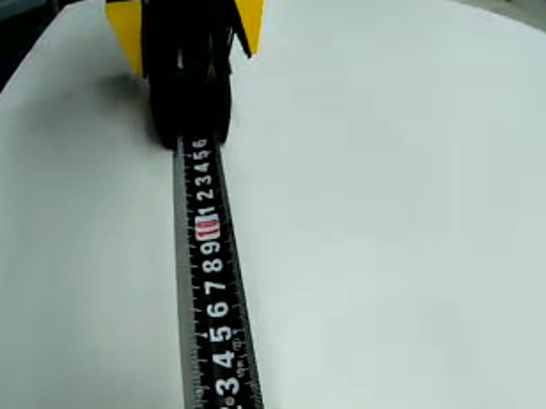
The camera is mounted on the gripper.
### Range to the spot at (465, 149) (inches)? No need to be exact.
Around 9 inches.

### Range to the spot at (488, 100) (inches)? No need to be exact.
Around 10 inches.

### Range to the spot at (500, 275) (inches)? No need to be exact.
Around 6 inches.

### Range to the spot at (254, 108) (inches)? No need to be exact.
Around 9 inches.

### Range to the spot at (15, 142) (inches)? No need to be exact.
Around 8 inches.

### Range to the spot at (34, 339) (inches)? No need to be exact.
Around 5 inches.

